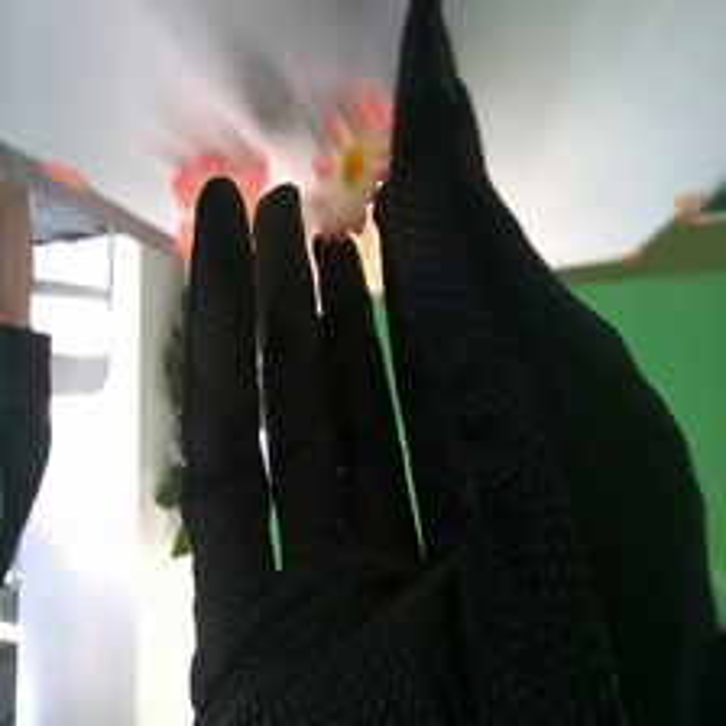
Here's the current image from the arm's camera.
> I want to know how far pixel (173,40) is from the camera. Answer in cm.
Approx. 10.3 cm.
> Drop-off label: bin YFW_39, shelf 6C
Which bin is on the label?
Bin YFW_39
> How far back from the lens is the point located at (351,163) in cm?
Approx. 13.5 cm.
> If you measured from the camera, would pixel (144,656) or pixel (377,79) be closer?
Pixel (377,79).
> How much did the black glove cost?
I can't tell its price from the photo.
> Please tell me the depth of pixel (380,157) as seen from the camera. Answer in cm.
Approx. 13.6 cm.
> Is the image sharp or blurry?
Blurry
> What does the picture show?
A black-gloved or black-covered hand with long fingers is held up in front of pink flowers, with a green surface and a bright white area behind it.
